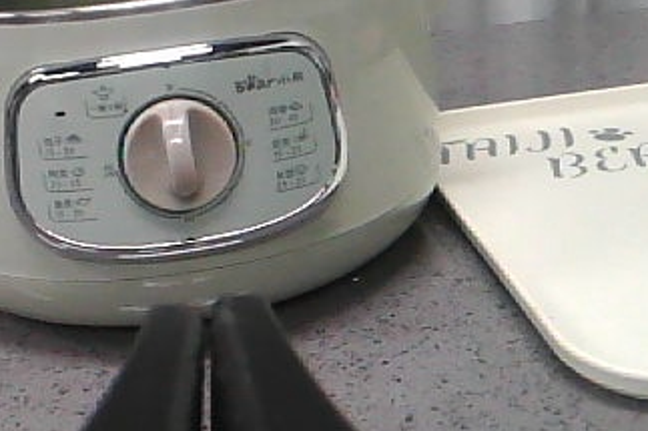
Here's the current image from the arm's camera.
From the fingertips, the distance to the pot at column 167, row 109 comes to 21 centimeters.
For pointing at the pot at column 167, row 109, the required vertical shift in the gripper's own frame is down.
